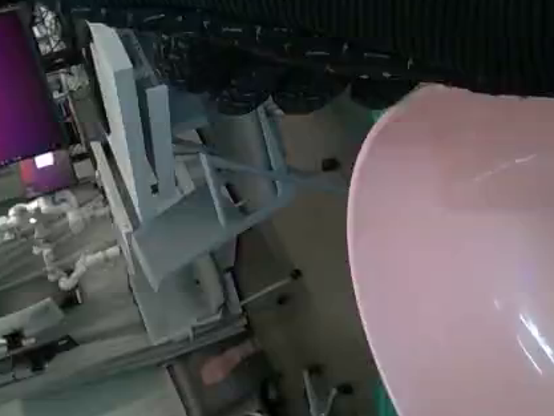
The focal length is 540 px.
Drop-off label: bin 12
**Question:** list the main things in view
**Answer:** pink bowl-like object, dark ribbed material, grey-white framing, white jointed arms, purple screens

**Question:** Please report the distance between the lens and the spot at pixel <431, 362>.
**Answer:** 8 inches.

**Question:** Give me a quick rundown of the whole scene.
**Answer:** The view is tilted sideways in what looks like a lab or workspace, with a smooth pink bowl-like object filling much of the right side. Dark ribbed material runs along the top edge, and grey-white furniture or framing stands in the middle. On the left there are white jointed robot-arm-like parts and screens showing purple.

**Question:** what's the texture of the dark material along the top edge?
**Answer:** ribbed, with fine parallel lines

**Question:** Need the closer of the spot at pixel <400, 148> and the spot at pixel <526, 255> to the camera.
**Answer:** The spot at pixel <400, 148>.

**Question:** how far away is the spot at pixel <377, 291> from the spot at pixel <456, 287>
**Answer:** 1 inch.

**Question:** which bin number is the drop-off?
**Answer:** bin 12

